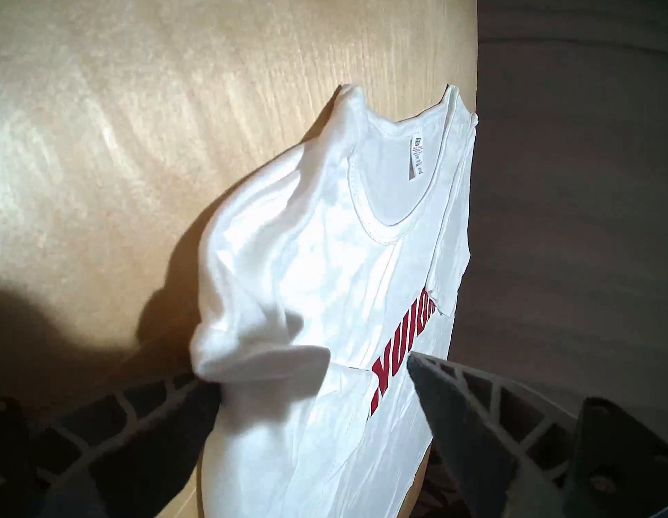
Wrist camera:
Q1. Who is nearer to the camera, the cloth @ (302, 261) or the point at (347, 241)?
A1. the cloth @ (302, 261)

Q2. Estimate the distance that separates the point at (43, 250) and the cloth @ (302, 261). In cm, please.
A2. 9.4 cm

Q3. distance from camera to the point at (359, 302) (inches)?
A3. 8.0 in

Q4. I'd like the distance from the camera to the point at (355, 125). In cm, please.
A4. 14.8 cm

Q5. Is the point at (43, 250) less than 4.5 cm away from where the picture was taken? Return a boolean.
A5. false

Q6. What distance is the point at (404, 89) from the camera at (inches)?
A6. 8.3 in

